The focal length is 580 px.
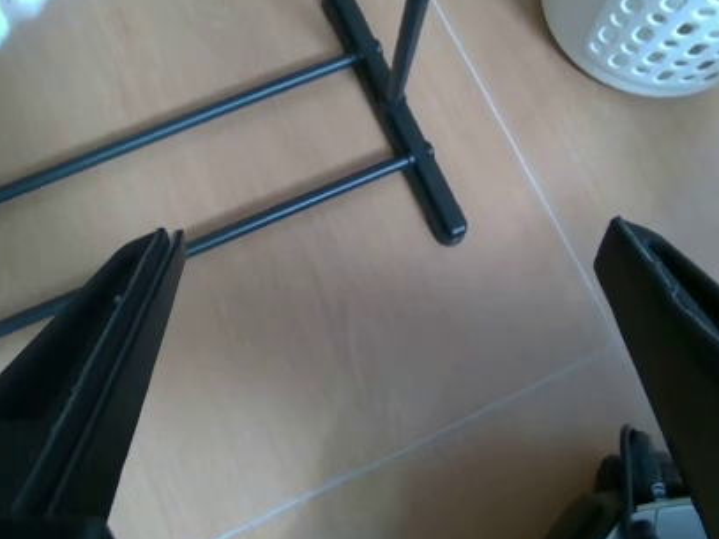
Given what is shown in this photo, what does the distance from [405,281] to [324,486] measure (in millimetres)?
278

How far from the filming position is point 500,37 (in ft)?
2.78

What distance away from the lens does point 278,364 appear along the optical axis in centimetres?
73.3

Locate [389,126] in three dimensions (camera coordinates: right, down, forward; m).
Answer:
(0.042, -0.196, 0.791)

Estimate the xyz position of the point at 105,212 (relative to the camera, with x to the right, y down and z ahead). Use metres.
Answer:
(-0.338, -0.075, 0.760)

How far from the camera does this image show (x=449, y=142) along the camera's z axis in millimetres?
808

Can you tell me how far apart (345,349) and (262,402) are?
0.12 m

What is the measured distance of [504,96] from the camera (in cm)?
82.8

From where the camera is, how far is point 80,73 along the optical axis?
0.80 meters

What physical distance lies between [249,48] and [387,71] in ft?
0.67

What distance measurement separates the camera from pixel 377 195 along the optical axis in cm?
78.6

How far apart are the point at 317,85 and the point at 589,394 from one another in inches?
21.88

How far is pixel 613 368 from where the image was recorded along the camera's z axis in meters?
0.75

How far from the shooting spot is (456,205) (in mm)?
757

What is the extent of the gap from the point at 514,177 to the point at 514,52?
196mm

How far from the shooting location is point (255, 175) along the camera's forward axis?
30.79 inches

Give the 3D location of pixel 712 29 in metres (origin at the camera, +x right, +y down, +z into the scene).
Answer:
(0.395, -0.269, 0.643)

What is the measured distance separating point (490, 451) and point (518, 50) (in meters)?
0.57
